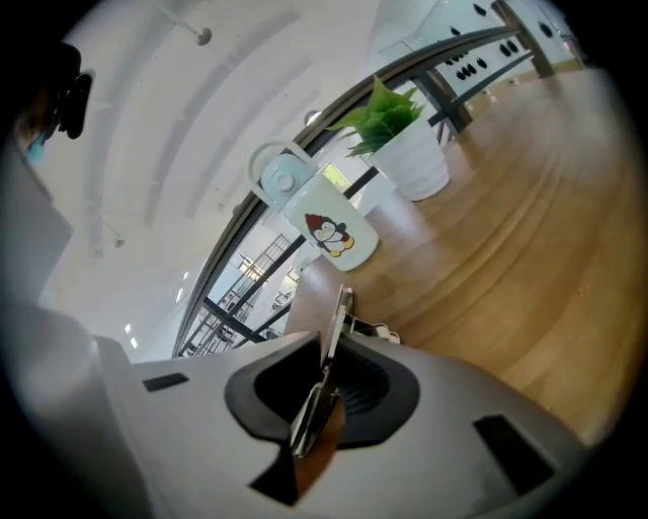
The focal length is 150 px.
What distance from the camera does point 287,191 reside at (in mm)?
179

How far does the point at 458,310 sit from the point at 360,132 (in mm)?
235

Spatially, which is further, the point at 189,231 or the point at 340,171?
the point at 340,171

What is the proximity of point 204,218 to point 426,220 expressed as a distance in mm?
6169

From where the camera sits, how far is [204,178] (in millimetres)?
3349

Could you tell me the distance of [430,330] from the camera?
8.7 centimetres

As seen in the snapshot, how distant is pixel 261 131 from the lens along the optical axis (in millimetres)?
3583

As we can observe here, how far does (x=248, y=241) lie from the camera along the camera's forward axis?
595.1 centimetres

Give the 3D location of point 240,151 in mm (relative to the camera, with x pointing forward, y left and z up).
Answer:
(3674, 2471, 3090)

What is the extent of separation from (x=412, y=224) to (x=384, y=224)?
67 mm

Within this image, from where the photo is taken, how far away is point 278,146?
0.180 m

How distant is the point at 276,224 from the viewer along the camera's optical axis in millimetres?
6481

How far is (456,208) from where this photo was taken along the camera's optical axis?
139 mm

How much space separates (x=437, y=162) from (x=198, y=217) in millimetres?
6047

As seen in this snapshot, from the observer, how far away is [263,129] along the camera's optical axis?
3570 millimetres

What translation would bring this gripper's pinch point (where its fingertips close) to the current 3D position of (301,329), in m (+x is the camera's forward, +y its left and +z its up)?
(0.108, 0.027, -0.058)

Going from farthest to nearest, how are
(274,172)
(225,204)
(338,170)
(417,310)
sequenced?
(338,170) > (225,204) > (274,172) > (417,310)

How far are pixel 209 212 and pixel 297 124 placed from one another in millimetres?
4381

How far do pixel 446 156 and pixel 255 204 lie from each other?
1.819ft

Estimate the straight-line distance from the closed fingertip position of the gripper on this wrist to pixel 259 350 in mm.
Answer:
46

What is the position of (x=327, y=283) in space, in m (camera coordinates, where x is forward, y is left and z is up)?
(0.262, -0.006, -0.048)

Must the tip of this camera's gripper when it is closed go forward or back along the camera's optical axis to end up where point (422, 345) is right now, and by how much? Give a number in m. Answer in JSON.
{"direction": "back", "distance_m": 0.022}

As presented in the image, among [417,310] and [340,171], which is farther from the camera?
[340,171]

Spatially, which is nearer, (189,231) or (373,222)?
(373,222)

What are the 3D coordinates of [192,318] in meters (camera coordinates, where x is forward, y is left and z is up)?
(0.795, 0.879, -0.423)

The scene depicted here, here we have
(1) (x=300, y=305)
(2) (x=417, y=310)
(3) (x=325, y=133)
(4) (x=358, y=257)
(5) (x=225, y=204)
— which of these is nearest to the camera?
(2) (x=417, y=310)

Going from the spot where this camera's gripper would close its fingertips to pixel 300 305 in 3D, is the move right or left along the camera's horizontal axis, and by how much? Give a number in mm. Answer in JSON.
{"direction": "left", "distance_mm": 38}
